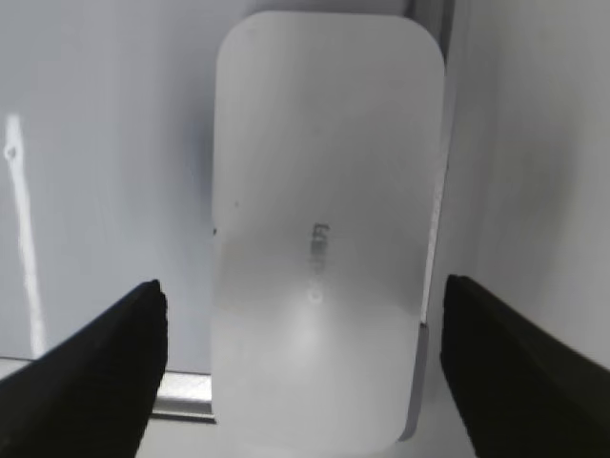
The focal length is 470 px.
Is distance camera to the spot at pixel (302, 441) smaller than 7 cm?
no

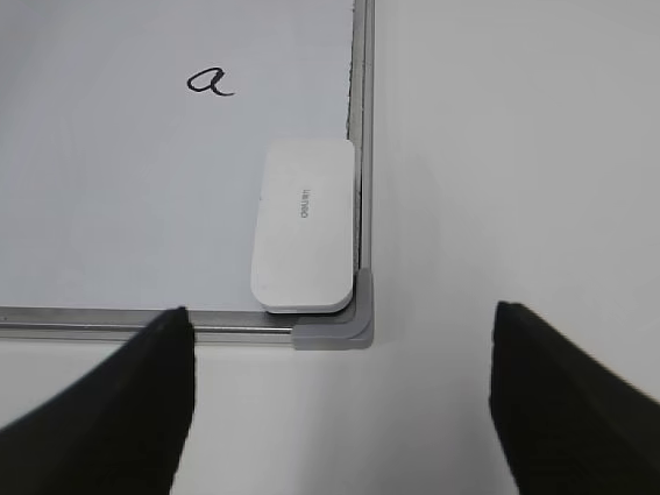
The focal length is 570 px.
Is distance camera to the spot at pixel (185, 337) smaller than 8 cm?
no

